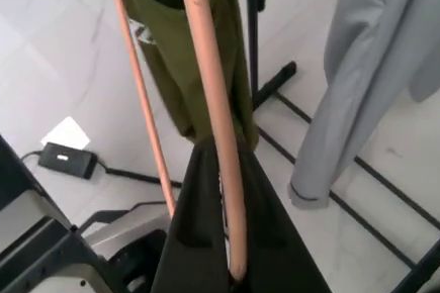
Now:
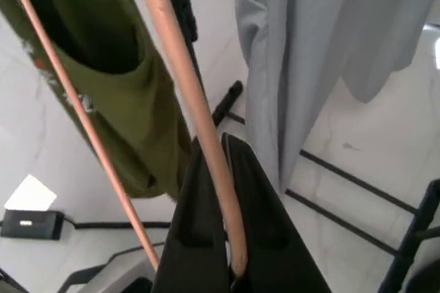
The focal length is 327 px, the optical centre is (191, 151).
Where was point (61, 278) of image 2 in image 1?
[86, 213]
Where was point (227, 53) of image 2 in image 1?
[287, 30]
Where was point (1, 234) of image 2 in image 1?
[39, 163]
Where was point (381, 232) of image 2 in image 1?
[404, 244]
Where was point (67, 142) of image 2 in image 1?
[113, 90]
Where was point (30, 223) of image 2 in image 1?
[66, 159]
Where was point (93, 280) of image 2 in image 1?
[115, 222]
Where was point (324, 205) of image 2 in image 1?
[351, 203]
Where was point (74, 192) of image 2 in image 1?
[110, 139]
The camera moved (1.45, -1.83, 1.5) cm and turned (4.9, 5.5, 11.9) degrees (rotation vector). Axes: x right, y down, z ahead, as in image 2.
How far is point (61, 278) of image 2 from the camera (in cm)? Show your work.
In image 1: (86, 213)
Lens distortion: small
Corrected for the turn = (86, 213) rotated by (-4.9, -5.5, -11.9) degrees = (67, 270)
Disparity in y = 270 − 278 = -8 px, too small to triangulate
Estimated depth ≈ 105.4 cm
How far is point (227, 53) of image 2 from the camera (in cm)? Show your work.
In image 1: (287, 30)
Lens distortion: small
Corrected for the turn = (287, 30) rotated by (-4.9, -5.5, -11.9) degrees = (229, 50)
Disparity in y = 50 − 53 = -3 px, too small to triangulate
Estimated depth ≈ 131.3 cm
